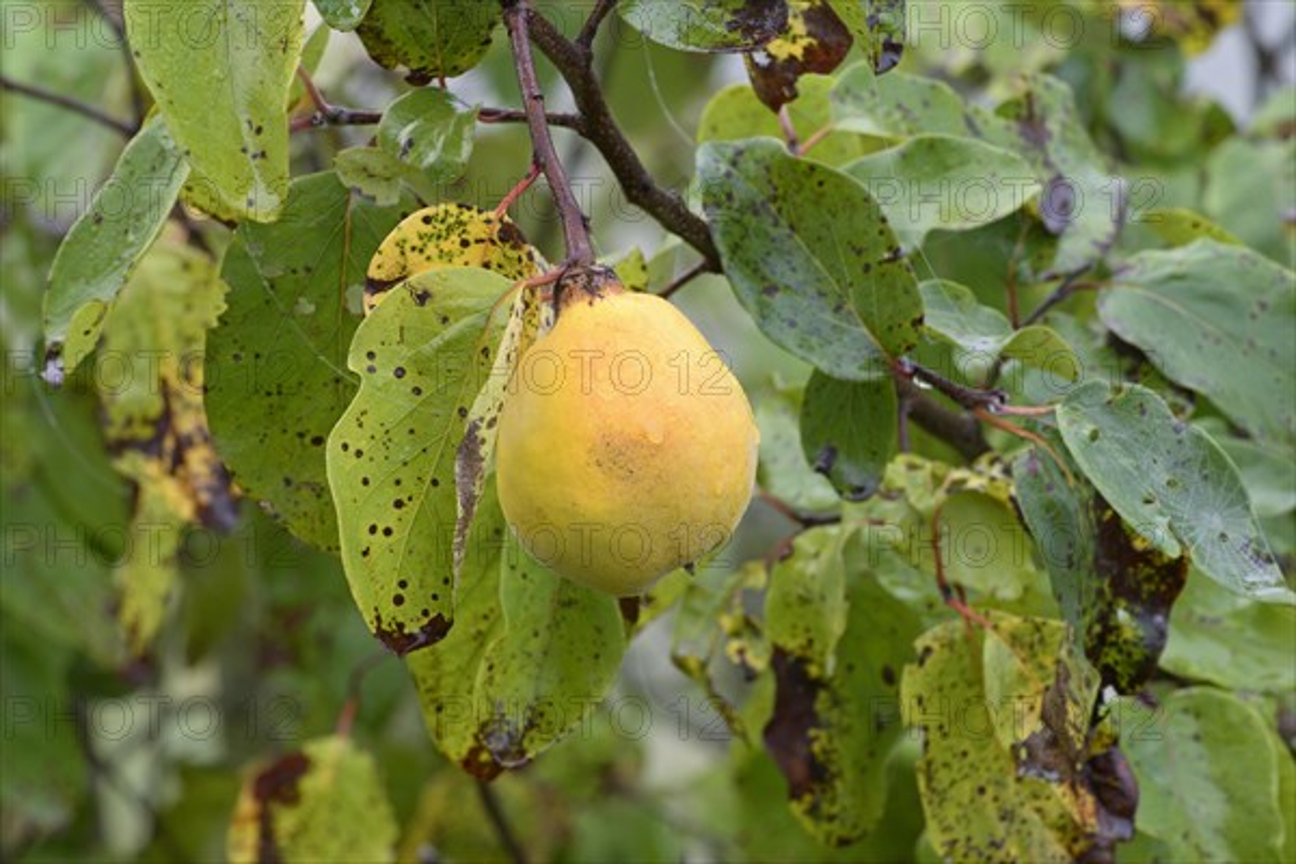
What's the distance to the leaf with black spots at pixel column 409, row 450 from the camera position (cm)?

Around 65.6 cm.

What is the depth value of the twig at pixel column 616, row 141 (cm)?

Around 73.1 cm.

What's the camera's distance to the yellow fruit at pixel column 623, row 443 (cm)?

Around 62.4 cm.

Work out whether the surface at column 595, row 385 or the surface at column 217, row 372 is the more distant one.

The surface at column 217, row 372.

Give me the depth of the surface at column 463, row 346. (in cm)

Around 65.8 cm.

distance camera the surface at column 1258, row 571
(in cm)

Around 71.9 cm.

